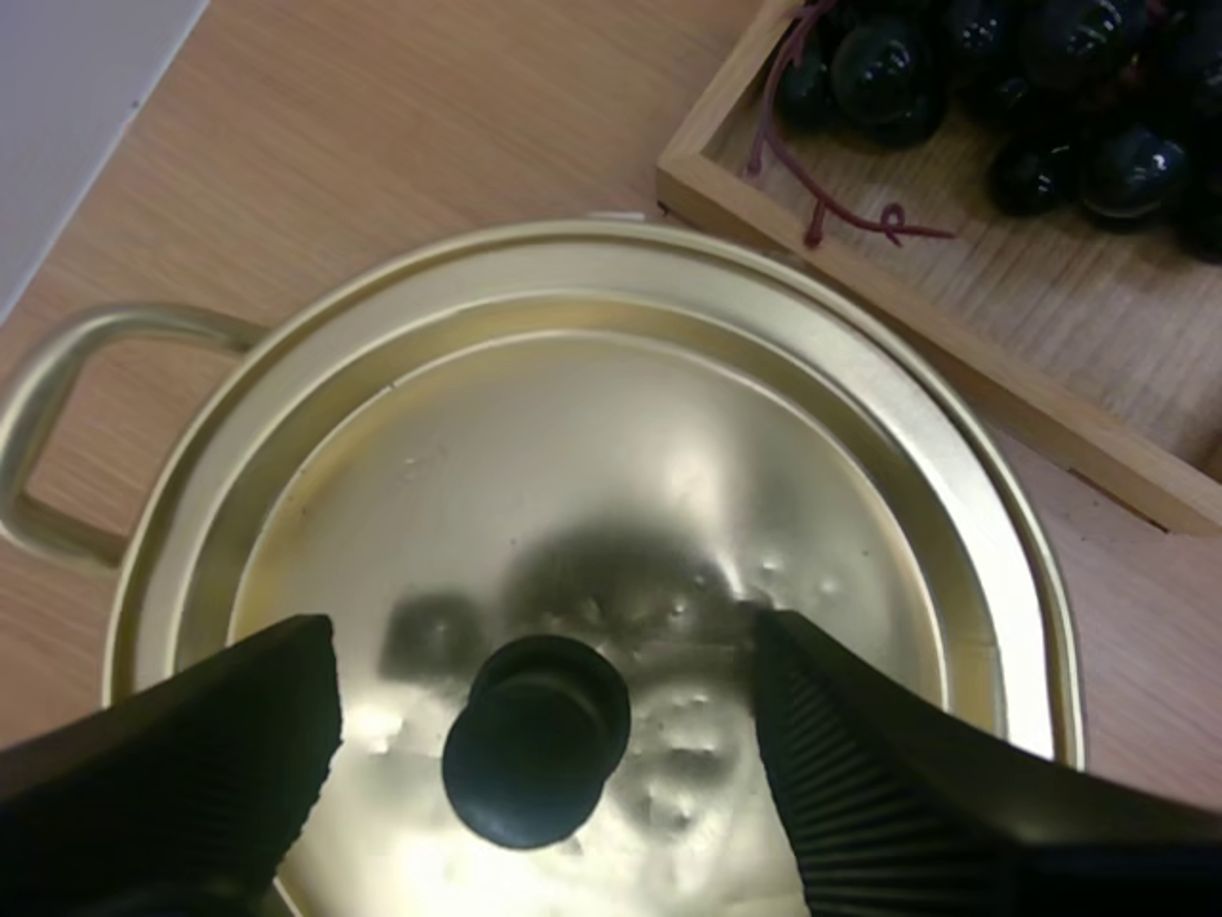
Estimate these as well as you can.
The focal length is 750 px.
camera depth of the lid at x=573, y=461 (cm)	13.4
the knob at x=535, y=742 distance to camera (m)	0.103
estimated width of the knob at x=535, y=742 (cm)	2.3
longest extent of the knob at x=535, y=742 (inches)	1.3
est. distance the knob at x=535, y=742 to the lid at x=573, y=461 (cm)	5.0
